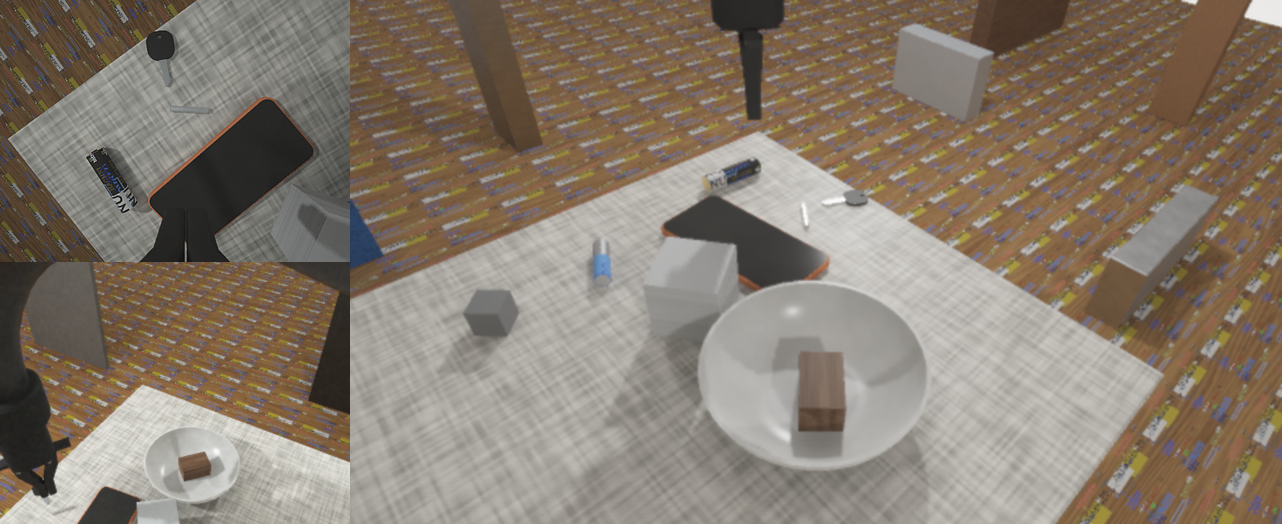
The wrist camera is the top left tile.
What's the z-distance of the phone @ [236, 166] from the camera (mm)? The camera is 212 millimeters from the phone @ [236, 166].
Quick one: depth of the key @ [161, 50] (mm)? 203 millimeters.
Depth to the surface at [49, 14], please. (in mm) I'd estimate 1018 millimeters.
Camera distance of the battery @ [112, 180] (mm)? It's 208 millimeters away.
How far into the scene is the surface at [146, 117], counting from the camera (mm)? The depth is 216 millimeters.
